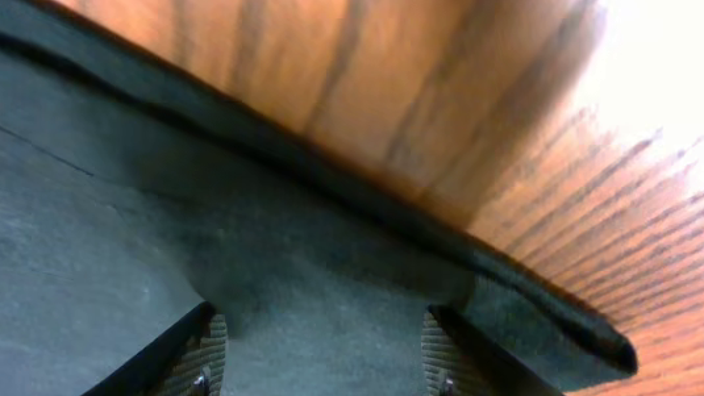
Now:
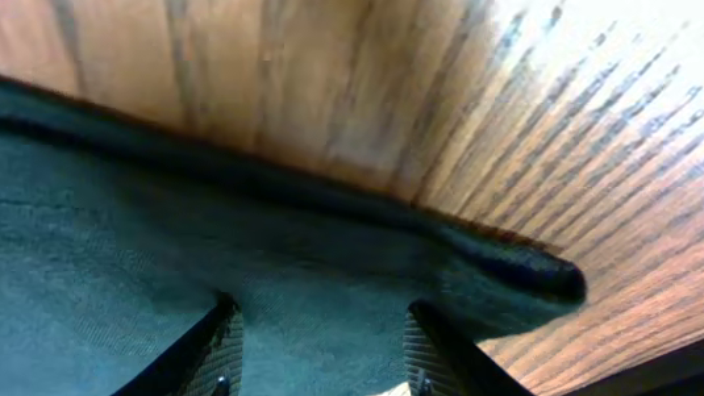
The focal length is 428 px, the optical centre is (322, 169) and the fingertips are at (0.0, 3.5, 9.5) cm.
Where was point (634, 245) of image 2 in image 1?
[696, 324]
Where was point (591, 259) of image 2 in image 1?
[651, 328]
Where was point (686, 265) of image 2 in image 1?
out of view
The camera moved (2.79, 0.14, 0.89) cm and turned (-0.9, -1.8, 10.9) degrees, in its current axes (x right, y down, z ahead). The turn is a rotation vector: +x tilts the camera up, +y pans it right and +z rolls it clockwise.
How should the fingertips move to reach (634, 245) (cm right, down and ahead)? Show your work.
Same point in image 1: (696, 324)
Lens distortion: small
With the camera's turn undone = (696, 324) rotated by (0.9, 1.8, -10.9) degrees = (741, 244)
Shift in x = 741 - 634 = 107 px
Pixels from centre = 741 - 322 = 419 px
Depth = (focal length * move right - pixels from centre * move ahead) / shift = (428 * 2.79 - 419 * 0.89) / 107 = (1194.12 - 372.91) / 107 = 821.21 / 107 = 7.7 cm
Right of the camera = (x - centre x) * depth / focal length = (634 - 322) * 7.7 / 428 = 5.6 cm
Down from the camera = (y - centre y) * depth / focal length = (245 - 169) * 7.7 / 428 = 1.4 cm
From the fingertips = (right, down, depth) - fingertips = (5.6, 1.4, 7.7) - (0.0, 3.5, 9.5) = (5.6, -2.1, -1.8) cm
Is that point where the fingertips would close? no
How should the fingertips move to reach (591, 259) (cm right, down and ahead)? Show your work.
Same point in image 1: (651, 328)
Lens distortion: small
With the camera's turn undone = (651, 328) rotated by (0.9, 1.8, -10.9) degrees = (696, 257)
Shift in x = 696 - 591 = 105 px
Pixels from centre = 696 - 322 = 374 px
Depth = (focal length * move right - pixels from centre * move ahead) / shift = (428 * 2.79 - 374 * 0.89) / 105 = (1194.12 - 332.86) / 105 = 861.26 / 105 = 8.2 cm
Right of the camera = (x - centre x) * depth / focal length = (591 - 322) * 8.2 / 428 = 5.2 cm
Down from the camera = (y - centre y) * depth / focal length = (259 - 169) * 8.2 / 428 = 1.7 cm
From the fingertips = (right, down, depth) - fingertips = (5.2, 1.7, 8.2) - (0.0, 3.5, 9.5) = (5.2, -1.8, -1.3) cm
Is that point where the fingertips would close? no
